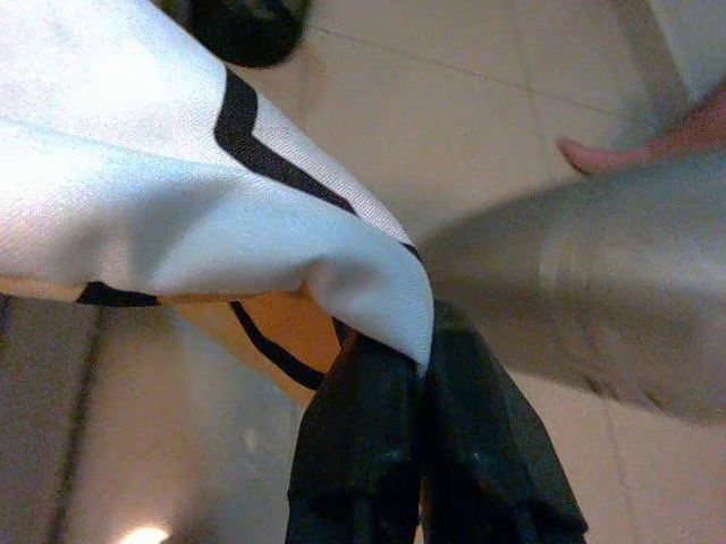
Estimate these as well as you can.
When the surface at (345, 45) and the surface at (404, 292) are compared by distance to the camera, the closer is the surface at (404, 292).
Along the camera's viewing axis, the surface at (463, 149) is 91.0 cm out.
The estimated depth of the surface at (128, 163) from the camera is 6.5 cm.
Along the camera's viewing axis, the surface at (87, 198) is 6.0 cm out.
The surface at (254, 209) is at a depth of 6.7 cm.
